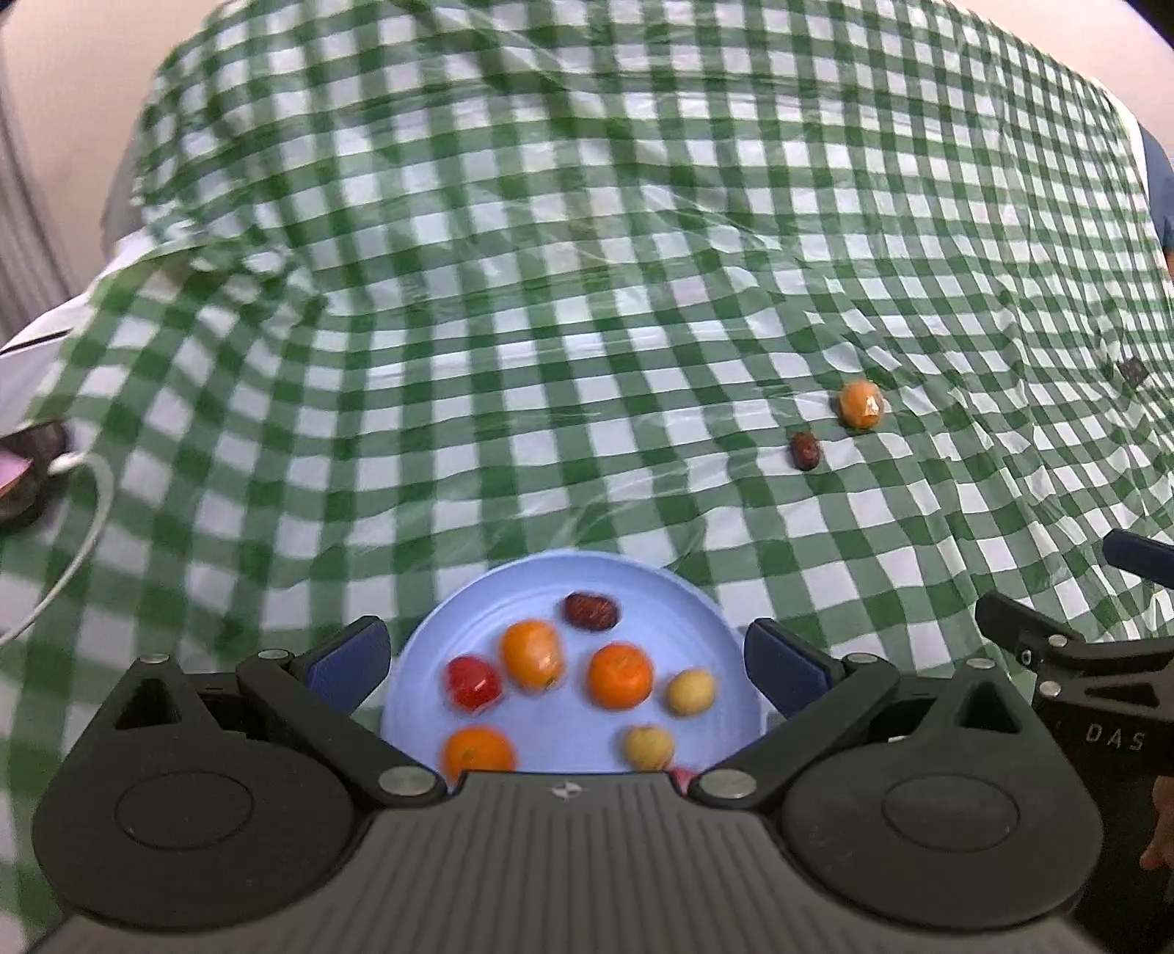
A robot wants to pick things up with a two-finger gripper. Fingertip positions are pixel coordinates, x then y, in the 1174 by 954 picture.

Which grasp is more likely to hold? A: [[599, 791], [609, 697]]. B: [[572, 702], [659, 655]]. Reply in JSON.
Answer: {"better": "B", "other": "finger_hits_object"}

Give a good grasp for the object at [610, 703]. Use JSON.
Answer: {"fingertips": [[577, 691], [660, 668]]}

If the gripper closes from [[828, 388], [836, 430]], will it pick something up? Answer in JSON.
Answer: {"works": false, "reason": "slips"}

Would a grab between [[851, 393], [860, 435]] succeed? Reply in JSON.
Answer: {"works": true}

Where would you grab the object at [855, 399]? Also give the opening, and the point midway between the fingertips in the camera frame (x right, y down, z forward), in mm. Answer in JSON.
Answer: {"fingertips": [[825, 399], [889, 429]], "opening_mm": 63, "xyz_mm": [250, -64, 425]}

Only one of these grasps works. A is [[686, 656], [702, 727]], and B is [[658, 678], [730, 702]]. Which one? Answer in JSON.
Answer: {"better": "A", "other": "blocked"}

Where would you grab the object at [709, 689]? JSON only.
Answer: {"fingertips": [[687, 657], [699, 726]]}

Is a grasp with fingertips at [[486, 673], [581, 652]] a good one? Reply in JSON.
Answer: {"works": false, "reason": "blocked"}

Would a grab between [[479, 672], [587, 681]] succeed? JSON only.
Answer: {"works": false, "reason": "blocked"}

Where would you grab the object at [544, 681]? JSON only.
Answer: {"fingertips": [[531, 713], [549, 616]]}

